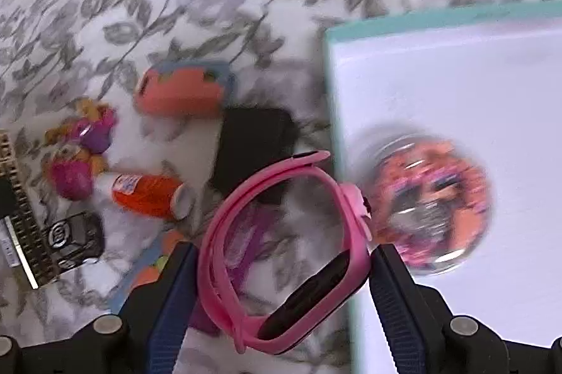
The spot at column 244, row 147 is 2.6 cm above the bed.
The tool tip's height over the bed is 8.3 cm.
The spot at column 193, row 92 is 1.9 cm above the bed.
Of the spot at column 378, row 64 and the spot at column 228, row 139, the spot at column 378, row 64 is lower.
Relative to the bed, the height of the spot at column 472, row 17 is 2.2 cm.
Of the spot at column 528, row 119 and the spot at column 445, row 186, the spot at column 528, row 119 is lower.
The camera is 21.2 cm above the bed.
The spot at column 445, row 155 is 2.7 cm above the bed.
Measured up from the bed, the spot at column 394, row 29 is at 2.0 cm.
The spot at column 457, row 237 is 3.0 cm above the bed.
